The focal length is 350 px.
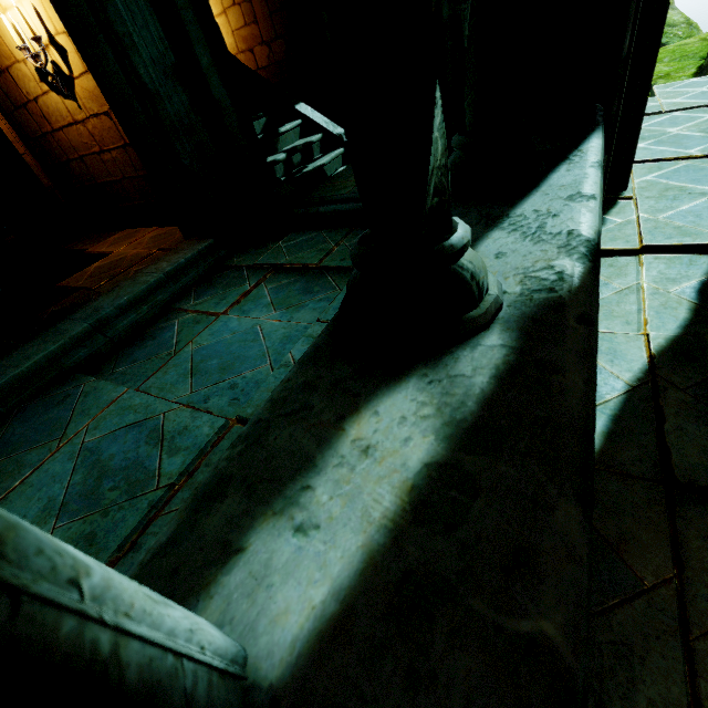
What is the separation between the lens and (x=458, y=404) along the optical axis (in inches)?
27.9

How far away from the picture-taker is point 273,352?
2406 millimetres

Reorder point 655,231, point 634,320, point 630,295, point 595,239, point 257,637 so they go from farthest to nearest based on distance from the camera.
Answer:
point 655,231 > point 630,295 > point 634,320 > point 595,239 > point 257,637

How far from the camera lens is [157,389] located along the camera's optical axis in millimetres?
2402

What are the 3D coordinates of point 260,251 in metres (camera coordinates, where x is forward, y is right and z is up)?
(3.92, -1.03, 1.13)

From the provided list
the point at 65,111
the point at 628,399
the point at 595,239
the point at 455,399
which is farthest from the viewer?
the point at 65,111

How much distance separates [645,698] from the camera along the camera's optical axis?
83 cm

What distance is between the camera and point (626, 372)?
1.55 metres

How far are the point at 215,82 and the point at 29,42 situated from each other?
2.74 metres

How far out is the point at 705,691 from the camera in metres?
0.84

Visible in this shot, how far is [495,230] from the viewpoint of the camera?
123cm

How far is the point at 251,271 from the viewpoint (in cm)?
356

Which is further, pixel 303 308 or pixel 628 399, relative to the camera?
pixel 303 308

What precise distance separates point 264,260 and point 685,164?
149 inches

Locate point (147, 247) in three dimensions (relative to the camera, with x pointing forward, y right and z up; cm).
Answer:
(487, -284, 147)

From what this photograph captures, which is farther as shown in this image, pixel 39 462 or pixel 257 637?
pixel 39 462

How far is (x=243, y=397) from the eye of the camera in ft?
6.97

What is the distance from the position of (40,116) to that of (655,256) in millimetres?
7536

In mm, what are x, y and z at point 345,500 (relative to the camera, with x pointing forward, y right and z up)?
(613, -14, -254)

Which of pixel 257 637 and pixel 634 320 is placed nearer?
pixel 257 637

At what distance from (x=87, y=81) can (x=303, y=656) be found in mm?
6183

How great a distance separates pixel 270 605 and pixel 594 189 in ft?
5.24

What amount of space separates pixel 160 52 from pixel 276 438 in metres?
4.07
